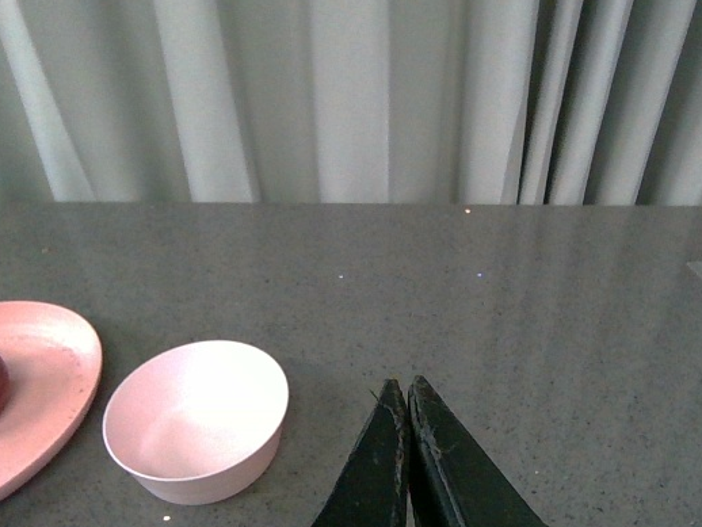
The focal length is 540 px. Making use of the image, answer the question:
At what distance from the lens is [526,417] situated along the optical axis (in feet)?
1.306

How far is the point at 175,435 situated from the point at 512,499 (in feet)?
1.191

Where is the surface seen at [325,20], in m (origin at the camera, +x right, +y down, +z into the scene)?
(-0.027, -0.267, 0.597)

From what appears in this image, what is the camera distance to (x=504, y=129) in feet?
2.052

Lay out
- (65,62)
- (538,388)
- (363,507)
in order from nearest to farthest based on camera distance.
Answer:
1. (363,507)
2. (538,388)
3. (65,62)

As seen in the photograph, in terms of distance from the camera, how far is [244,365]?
41.0 cm

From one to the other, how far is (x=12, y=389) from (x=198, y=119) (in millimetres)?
371

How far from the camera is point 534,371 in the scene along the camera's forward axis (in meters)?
0.438

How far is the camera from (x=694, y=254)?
59.4 centimetres

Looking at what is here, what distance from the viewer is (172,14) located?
59.4cm

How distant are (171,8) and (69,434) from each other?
17.78 inches

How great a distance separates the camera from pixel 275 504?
0.343 meters

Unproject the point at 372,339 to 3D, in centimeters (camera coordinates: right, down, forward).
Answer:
(1.9, 6.7, 47.7)

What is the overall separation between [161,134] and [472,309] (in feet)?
1.507

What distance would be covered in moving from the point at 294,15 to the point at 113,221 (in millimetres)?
336

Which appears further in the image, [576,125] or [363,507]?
[576,125]

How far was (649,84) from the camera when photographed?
1.940ft

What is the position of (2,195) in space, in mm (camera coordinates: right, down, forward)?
(-488, -95, 761)

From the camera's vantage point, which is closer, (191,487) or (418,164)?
(191,487)

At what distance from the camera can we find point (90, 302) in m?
0.536

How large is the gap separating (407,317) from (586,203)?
355mm

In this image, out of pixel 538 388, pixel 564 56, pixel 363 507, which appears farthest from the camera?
pixel 564 56

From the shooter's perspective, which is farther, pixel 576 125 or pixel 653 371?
pixel 576 125
